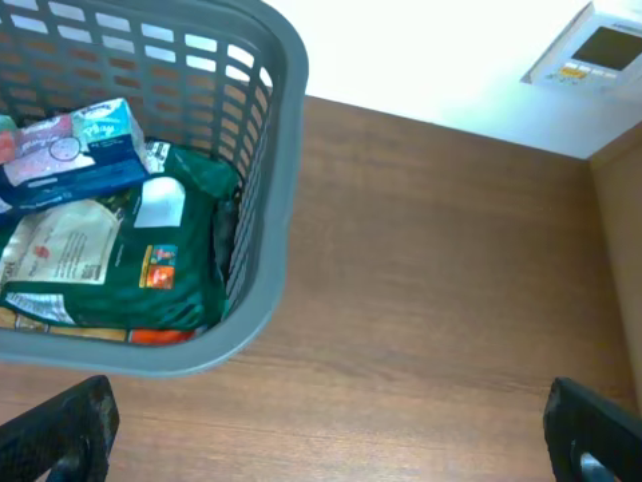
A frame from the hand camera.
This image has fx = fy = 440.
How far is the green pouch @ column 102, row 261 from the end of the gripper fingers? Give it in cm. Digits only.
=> 36.7
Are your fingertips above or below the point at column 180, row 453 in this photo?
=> above
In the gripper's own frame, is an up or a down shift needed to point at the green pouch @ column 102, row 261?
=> down
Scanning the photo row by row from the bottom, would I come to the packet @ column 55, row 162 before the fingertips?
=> no
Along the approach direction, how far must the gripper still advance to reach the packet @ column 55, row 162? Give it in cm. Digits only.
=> 31.3
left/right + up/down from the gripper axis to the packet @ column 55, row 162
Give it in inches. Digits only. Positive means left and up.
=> (10.0, -1.1)
